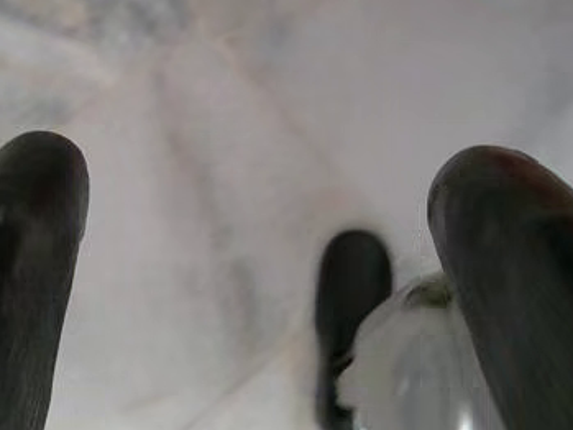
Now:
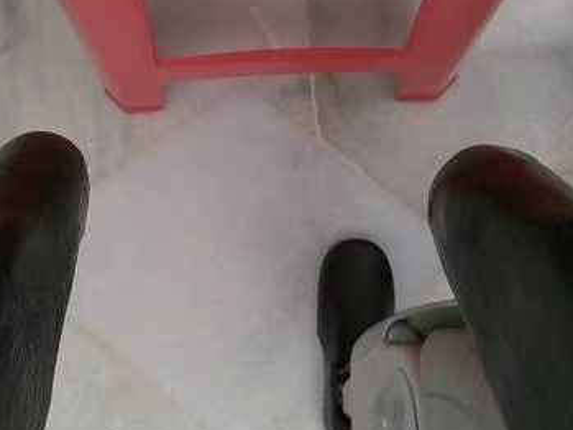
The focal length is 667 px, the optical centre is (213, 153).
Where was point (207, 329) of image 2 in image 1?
[428, 156]
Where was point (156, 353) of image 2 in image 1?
[371, 170]
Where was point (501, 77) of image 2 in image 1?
out of view
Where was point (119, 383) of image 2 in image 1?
[327, 191]
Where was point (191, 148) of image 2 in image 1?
out of view
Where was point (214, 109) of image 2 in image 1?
out of view
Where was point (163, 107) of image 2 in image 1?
out of view
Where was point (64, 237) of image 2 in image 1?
on the gripper
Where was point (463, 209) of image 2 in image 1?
on the gripper
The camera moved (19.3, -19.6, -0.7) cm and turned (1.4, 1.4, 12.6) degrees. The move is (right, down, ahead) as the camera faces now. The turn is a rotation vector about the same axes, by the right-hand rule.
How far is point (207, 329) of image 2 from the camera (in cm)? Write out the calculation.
In image 1: (428, 156)
Lens distortion: small
With the camera's turn undone = (428, 156) rotated by (-1.4, -1.4, -12.6) degrees = (407, 127)
Parallax in y = 127 - 329 = -202 px
Pixels from centre = 127 - 153 = -26 px
Depth = (focal length · move down - pixels from centre · move ahead) / parallax = (667 · (-19.6) - (-26) · (-0.7)) / (-202) = (-13073.2 - 18.2) / (-202) = -13091.4 / (-202) = 64.8 cm
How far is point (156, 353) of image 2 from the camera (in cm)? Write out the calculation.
In image 1: (371, 170)
Lens distortion: small
With the camera's turn undone = (371, 170) rotated by (-1.4, -1.4, -12.6) degrees = (356, 153)
Parallax in x = 356 - 156 = 200 px
Pixels from centre = 356 - 213 = 143 px
Depth = (focal length · move right - pixels from centre · move ahead) / parallax = (667 · 19.3 - 143 · (-0.7)) / 200 = (12873.1 - (-100.1)) / 200 = 12973.2 / 200 = 64.9 cm
